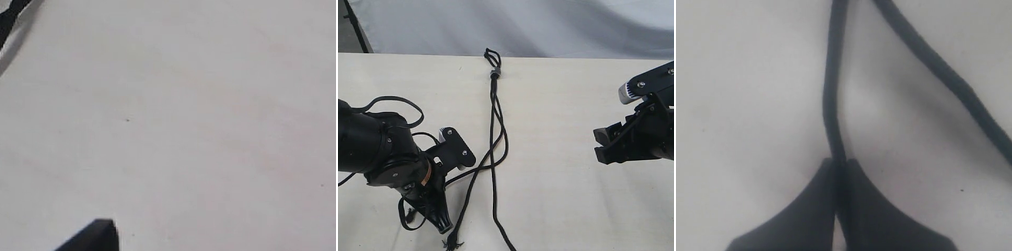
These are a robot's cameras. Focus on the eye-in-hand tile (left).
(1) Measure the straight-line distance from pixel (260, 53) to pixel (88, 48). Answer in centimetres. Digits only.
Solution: 10.5
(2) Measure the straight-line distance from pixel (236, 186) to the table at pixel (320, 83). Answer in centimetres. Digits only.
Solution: 9.0
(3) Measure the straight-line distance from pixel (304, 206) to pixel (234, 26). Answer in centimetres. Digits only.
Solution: 12.8
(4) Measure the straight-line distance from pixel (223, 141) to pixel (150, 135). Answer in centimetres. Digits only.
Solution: 4.2
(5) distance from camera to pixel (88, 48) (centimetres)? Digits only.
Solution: 33.6
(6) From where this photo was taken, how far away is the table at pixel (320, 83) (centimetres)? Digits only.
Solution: 32.8
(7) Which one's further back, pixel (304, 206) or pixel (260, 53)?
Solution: pixel (260, 53)
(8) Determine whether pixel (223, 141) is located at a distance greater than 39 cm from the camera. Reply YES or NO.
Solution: NO.
